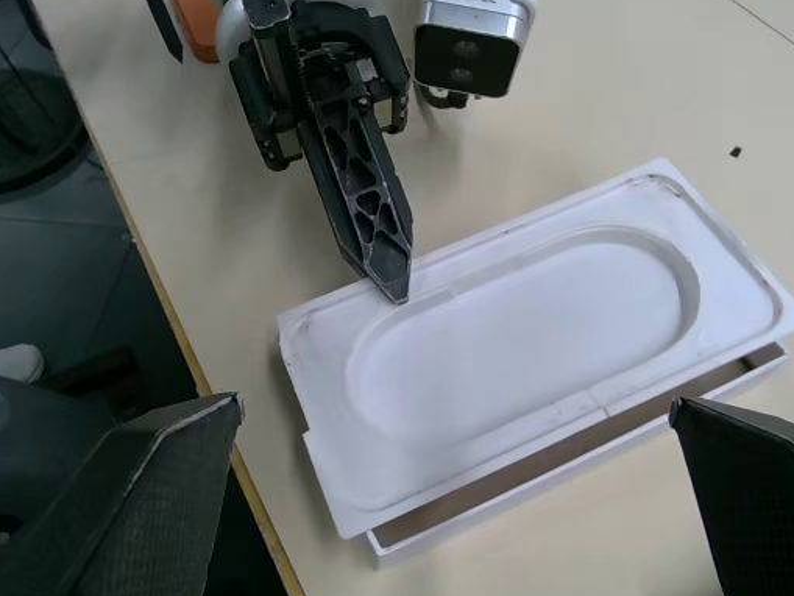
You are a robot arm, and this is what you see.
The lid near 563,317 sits 22.3 cm from the camera.
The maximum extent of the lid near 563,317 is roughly 17.1 cm.
